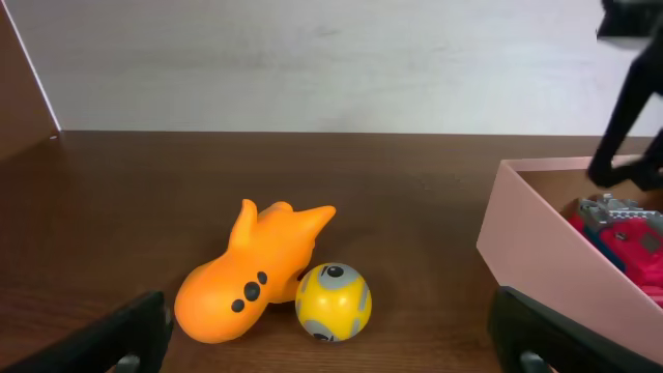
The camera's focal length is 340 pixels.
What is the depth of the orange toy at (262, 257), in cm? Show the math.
True span ≈ 12.9 cm
Edge pixels: (201, 341), (297, 211)
Span in the image = √((297 − 201)² + (341 − 211)²) = 162 px
Depth = focal length × true span ÷ span in the image = 340 × 12.9 ÷ 162 = 27.1 cm
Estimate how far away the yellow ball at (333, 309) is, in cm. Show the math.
True span ≈ 5.5 cm
Edge pixels: (333, 263), (333, 341)
Span in the image = 341 − 263 = 78 px
Depth = focal length × true span ÷ span in the image = 340 × 5.5 ÷ 78 = 24.0 cm
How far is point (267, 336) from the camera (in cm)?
26.6
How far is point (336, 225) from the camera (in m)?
0.387
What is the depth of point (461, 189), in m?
0.452
